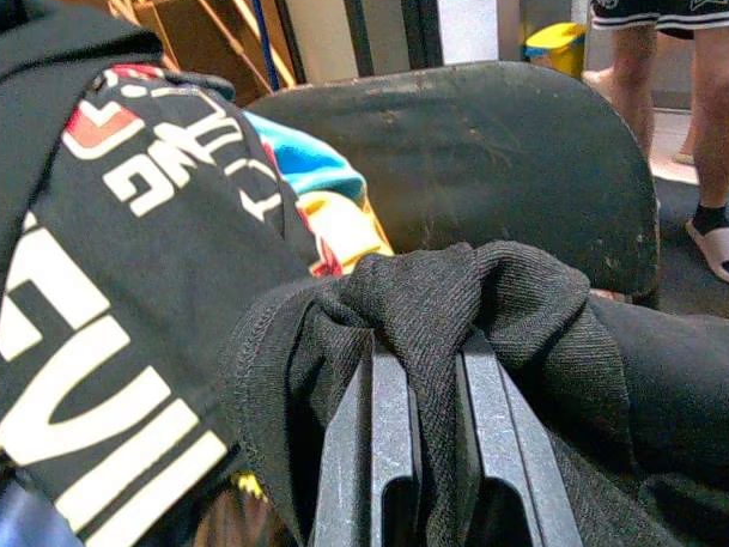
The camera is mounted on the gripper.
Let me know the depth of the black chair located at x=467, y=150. Roughly 36.1 cm
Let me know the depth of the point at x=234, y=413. Roughly 10.8 cm
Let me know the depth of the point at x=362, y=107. Roughly 37.4 cm
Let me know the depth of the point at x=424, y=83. Roughly 36.0 cm
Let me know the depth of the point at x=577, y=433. Roughly 10.2 cm
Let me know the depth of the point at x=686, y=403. Roughly 10.7 cm
